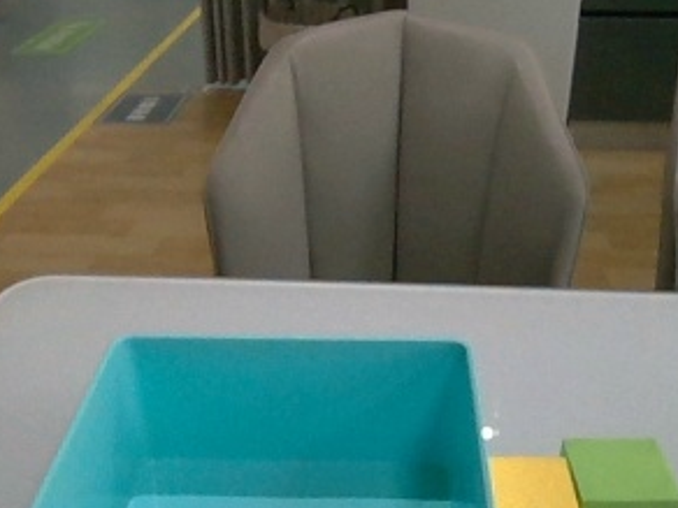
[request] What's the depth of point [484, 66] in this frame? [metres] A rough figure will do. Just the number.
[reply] 1.00
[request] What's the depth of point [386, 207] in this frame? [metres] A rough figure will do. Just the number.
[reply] 1.02
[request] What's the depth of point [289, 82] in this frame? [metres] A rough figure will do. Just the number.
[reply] 1.00
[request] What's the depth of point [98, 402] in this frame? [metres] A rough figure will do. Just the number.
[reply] 0.56
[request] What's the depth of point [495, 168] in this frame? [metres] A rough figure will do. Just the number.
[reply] 1.00
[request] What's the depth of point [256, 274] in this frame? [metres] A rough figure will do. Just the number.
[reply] 1.00
